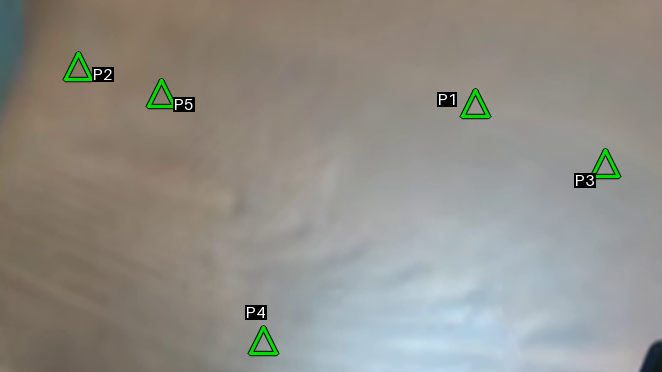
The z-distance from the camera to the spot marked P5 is 17.4 inches.
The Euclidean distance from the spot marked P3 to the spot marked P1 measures 3.0 inches.
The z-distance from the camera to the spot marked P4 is 16.6 inches.
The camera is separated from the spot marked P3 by 18.6 inches.
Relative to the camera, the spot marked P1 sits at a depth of 18.5 inches.
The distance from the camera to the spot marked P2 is 17.2 inches.
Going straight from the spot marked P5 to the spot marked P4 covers 5.6 inches.
